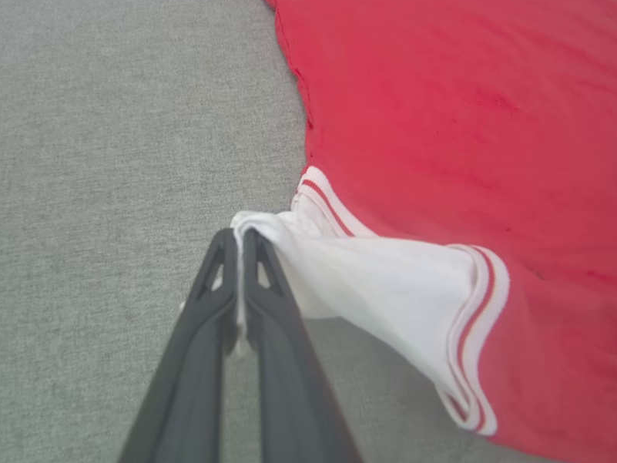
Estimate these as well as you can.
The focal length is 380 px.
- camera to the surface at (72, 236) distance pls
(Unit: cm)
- roughly 17.7 cm
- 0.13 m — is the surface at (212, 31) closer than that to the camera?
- no
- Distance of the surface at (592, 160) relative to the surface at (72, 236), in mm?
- roughly 295 mm
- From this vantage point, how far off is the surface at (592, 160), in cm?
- roughly 23.5 cm
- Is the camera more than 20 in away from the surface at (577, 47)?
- no
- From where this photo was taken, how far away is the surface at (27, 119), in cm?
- roughly 20.8 cm
